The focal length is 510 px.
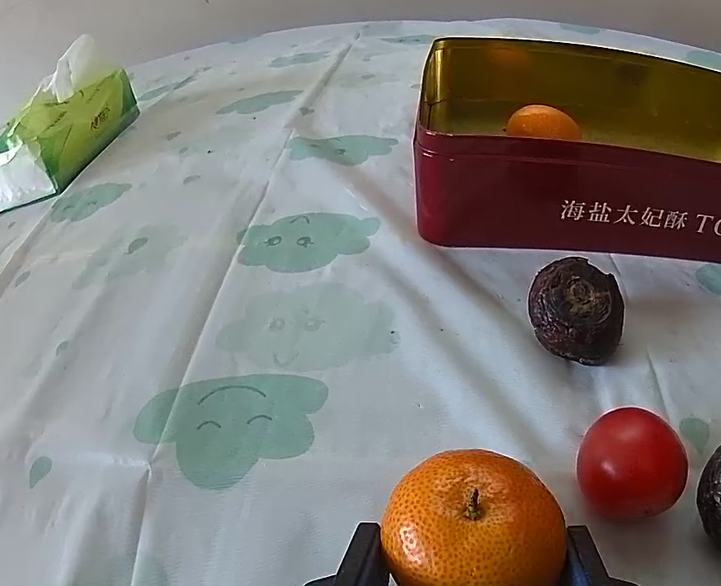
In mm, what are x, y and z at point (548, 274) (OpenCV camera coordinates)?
(62, -8, 162)

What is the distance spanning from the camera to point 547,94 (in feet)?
1.07

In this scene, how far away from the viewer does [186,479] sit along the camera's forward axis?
0.15m

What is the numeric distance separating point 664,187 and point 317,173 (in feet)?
0.58

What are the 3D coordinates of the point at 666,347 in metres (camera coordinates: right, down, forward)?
(0.110, 0.016, 0.160)

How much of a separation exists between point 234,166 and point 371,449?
21.9cm

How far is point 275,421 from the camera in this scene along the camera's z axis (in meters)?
0.16

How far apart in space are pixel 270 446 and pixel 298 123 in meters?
0.25

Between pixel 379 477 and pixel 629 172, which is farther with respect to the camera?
pixel 629 172

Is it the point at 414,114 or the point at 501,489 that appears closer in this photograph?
the point at 501,489

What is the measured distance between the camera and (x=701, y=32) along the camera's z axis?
57.0cm

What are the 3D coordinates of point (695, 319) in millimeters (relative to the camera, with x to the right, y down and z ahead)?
(129, 5, 168)

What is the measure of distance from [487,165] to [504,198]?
0.65 inches

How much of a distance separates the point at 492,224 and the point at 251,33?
68.2 centimetres

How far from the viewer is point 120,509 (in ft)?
0.47

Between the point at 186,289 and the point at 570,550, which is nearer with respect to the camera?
the point at 570,550

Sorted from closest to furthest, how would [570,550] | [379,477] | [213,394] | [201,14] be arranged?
[570,550] → [379,477] → [213,394] → [201,14]

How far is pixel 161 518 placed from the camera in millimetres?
139

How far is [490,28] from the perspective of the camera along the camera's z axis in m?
0.51

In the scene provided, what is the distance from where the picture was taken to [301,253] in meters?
0.23

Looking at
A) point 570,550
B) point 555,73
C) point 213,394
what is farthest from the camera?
point 555,73

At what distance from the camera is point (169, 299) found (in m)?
0.22

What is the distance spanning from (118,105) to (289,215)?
10.94 inches
